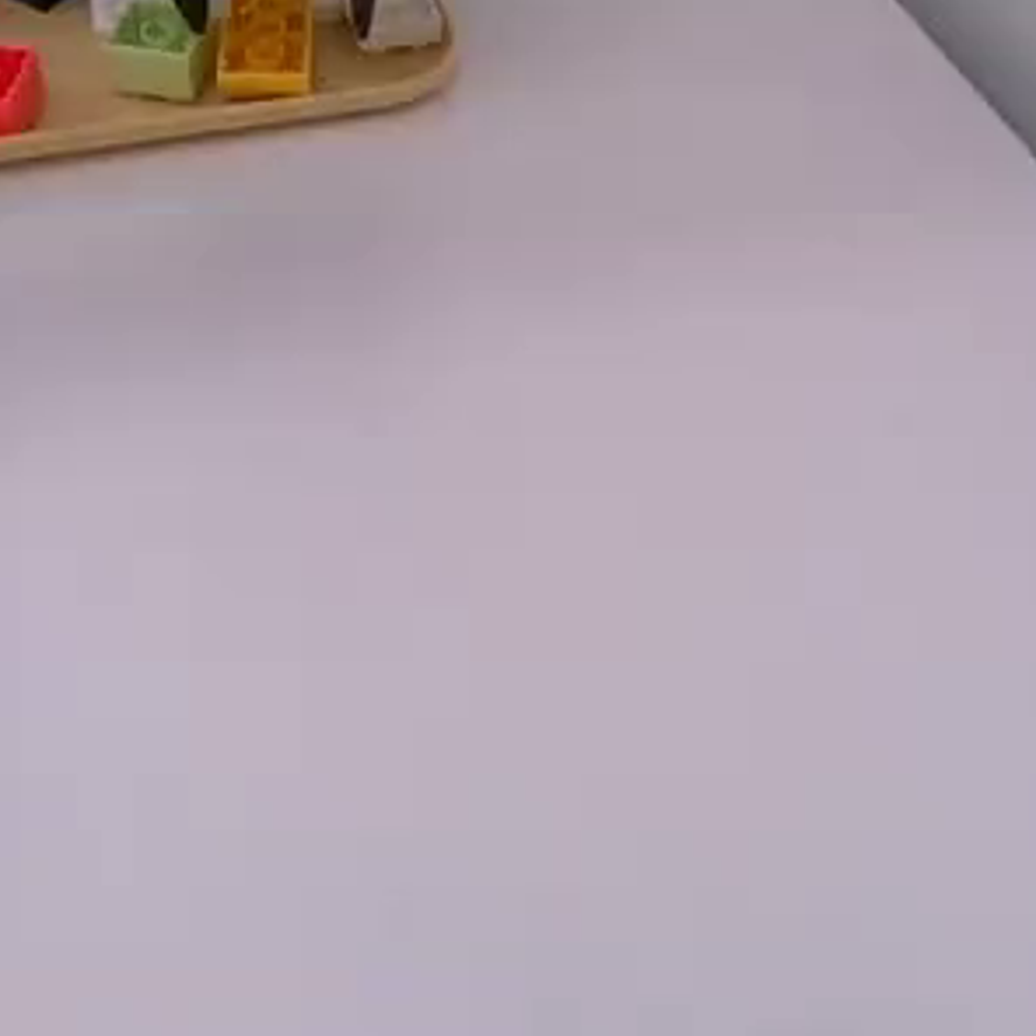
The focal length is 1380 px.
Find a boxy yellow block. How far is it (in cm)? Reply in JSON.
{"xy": [271, 8], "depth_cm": 51.5}
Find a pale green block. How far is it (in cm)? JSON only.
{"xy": [162, 61], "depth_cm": 48.8}
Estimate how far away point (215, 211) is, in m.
0.470
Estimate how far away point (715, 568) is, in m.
0.378
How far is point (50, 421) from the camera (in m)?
0.405
